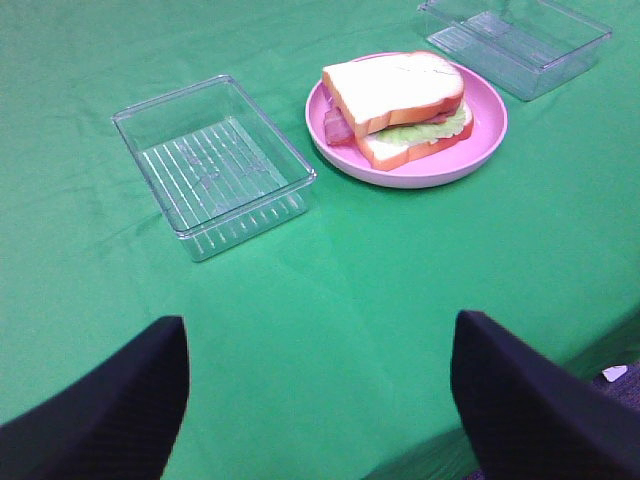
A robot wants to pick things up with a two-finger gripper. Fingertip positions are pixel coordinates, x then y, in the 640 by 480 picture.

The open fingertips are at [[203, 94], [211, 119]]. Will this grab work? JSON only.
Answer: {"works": true}

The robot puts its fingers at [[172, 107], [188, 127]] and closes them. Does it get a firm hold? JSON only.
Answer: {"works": true}

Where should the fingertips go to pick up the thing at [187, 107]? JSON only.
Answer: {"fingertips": [[148, 212], [176, 202]]}

